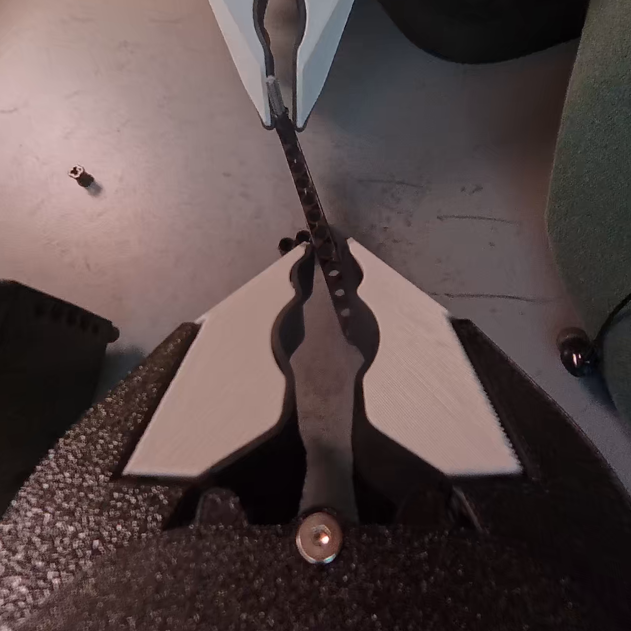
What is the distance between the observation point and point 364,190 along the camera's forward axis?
18.2cm

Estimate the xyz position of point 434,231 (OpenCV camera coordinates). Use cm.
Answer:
(5.4, -3.9, 17.4)

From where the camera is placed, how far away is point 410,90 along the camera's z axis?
195 millimetres

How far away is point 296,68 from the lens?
15.0 cm

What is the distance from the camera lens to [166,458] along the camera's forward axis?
6.9 cm

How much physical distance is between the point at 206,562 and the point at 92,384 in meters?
0.116

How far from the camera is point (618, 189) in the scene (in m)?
0.123

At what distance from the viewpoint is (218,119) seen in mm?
198

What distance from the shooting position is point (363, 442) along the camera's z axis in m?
0.078

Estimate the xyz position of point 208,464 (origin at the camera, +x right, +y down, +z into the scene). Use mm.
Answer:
(-17, 24, 67)

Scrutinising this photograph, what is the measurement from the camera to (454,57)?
194mm

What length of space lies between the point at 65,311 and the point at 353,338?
89 mm

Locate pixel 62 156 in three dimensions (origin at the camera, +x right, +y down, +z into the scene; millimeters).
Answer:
(-126, -81, 198)

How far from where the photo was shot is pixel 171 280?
17.7 centimetres
